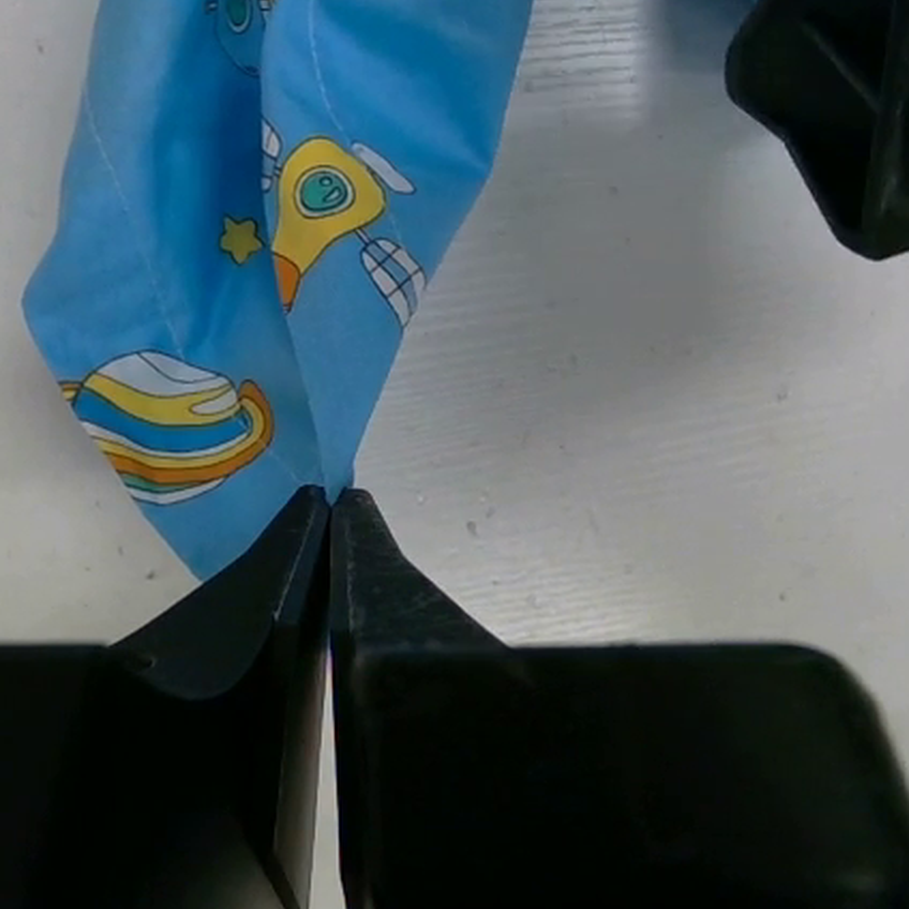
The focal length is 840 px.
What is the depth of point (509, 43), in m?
0.206
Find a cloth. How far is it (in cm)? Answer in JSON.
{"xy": [301, 80], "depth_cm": 18.6}
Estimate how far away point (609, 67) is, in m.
0.237
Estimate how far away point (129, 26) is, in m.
0.208
